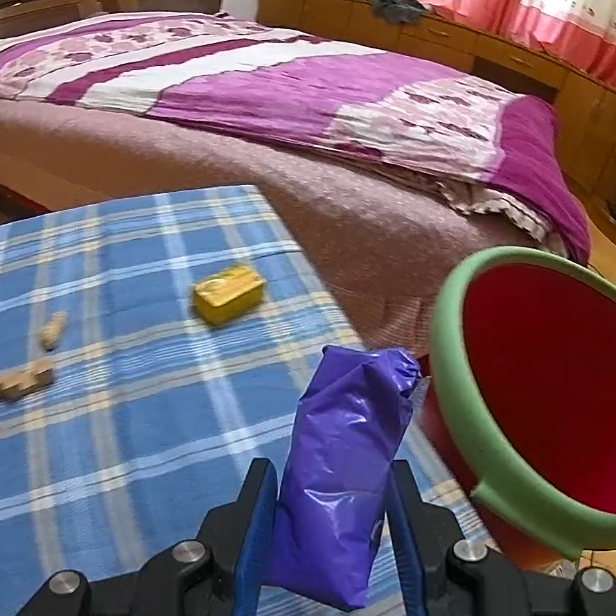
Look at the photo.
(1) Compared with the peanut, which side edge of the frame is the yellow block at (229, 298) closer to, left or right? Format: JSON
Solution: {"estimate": "right"}
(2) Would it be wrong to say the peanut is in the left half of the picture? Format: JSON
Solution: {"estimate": "no"}
